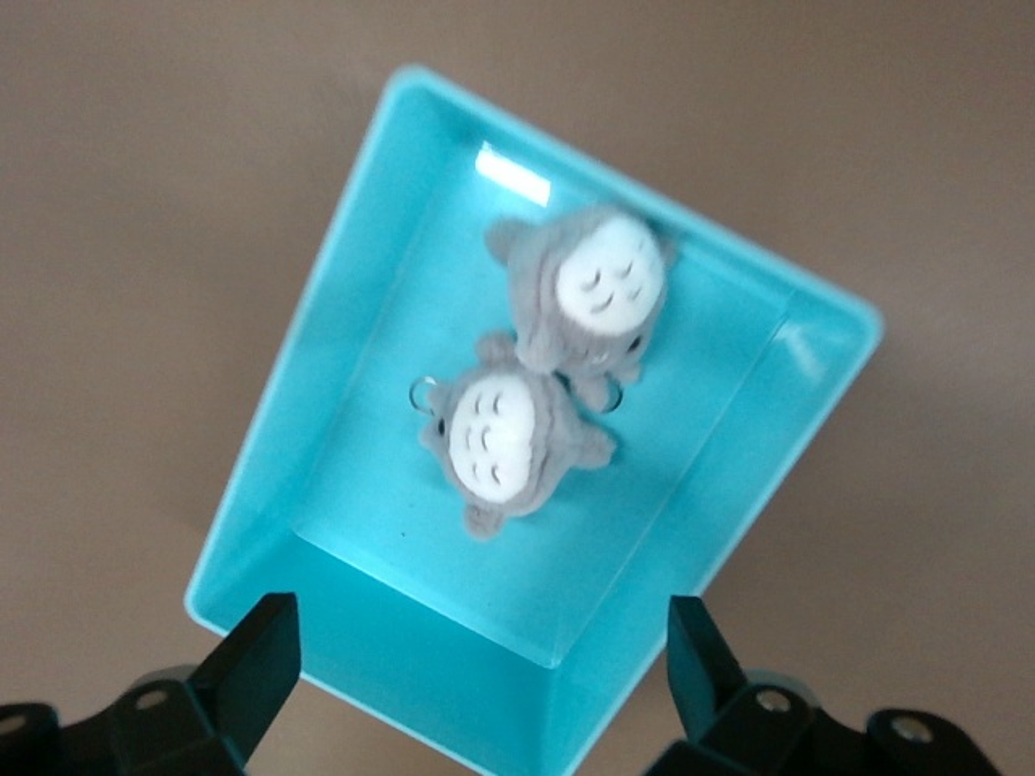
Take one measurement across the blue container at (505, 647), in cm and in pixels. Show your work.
Actual size ≈ 24.3 cm
Edge pixels: (288, 334), (722, 563)
Size in the image = √((722 − 288)² + (563 − 334)²) = 491 px
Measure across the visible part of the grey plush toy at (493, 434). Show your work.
Actual size ≈ 8.9 cm
Edge pixels: (447, 385), (548, 493)
Size in the image = √((548 − 447)² + (493 − 385)²) = 148 px
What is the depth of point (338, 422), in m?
0.420
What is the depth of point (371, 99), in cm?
36.4
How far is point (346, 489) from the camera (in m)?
0.433
